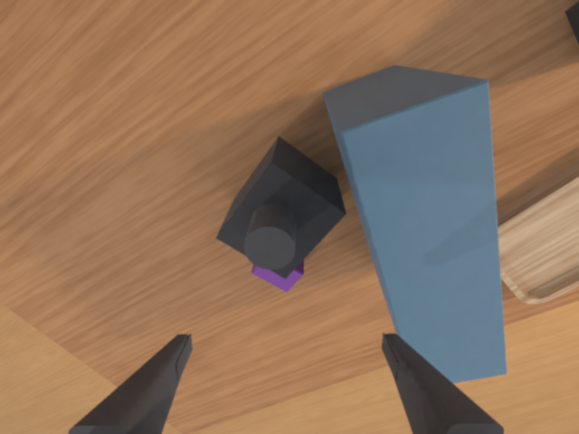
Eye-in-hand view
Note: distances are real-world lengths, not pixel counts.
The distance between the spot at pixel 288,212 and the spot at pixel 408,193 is 0.088 metres.
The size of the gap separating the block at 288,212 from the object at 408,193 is 0.009 metres.
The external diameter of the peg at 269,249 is 0.031 metres.
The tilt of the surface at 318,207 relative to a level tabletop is 0 degrees.
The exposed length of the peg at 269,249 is 0.034 metres.
